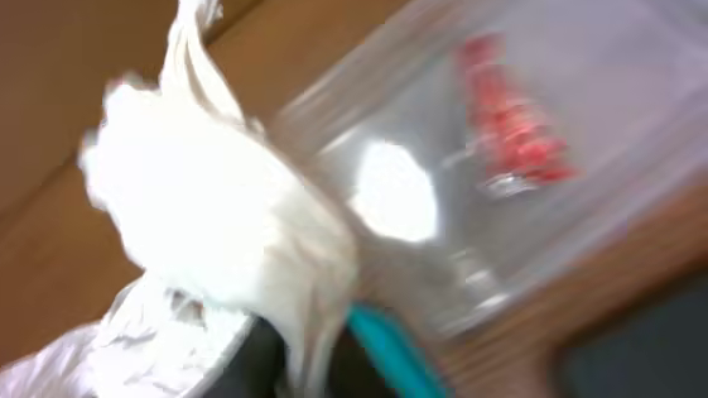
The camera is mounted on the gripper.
<question>Within the frame, could more equal-width items be lined up side by side to the right of the crumpled white napkin at pixel (216, 216) than to its left?
1: yes
2: no</question>
<answer>1: yes</answer>
<question>Suppose someone pokes the crumpled white napkin at pixel (216, 216) so it slides left in the picture; does it go away from the centre or toward the centre of the frame?
1: toward the centre
2: away from the centre</question>
<answer>2: away from the centre</answer>
<question>To shove the red foil wrapper at pixel (511, 133) toward the middle of the image, which side of it do you press on, right or left?
1: right
2: left</question>
<answer>1: right</answer>
